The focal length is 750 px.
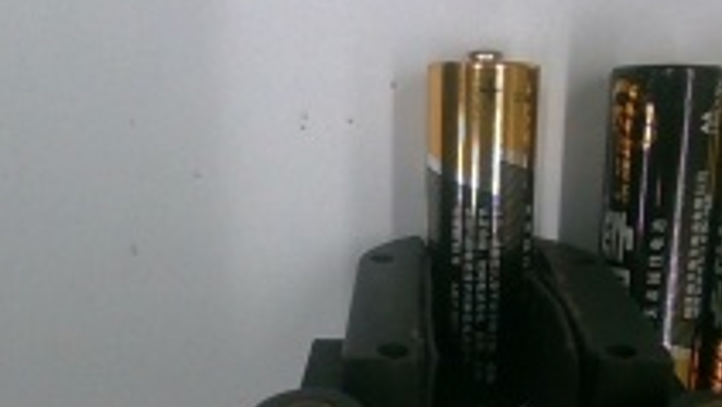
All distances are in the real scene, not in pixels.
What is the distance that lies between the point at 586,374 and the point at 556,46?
49 mm

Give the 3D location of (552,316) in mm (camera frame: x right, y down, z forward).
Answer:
(20, 12, 77)

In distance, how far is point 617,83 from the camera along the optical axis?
0.093 meters

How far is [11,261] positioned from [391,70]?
0.060 m

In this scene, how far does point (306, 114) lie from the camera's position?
0.341 ft

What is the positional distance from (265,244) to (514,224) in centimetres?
3.9

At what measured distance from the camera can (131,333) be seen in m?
0.109

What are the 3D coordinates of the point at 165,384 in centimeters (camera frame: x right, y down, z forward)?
(-2.9, 2.7, 11.0)

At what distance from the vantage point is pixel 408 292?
80mm

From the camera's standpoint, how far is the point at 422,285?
0.083 meters

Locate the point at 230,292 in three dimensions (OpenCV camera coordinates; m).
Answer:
(-0.018, 0.013, 0.108)

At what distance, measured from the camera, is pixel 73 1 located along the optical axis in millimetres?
104

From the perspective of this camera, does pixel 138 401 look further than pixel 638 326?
Yes

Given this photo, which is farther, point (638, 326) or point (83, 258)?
point (83, 258)

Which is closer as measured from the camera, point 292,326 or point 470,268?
point 470,268

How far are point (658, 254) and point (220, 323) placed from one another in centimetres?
6.1

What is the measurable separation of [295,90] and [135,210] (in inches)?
1.11

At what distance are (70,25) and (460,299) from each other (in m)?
0.063

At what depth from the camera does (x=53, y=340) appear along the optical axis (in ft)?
0.362

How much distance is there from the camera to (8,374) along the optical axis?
11.1cm

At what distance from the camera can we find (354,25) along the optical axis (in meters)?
0.102
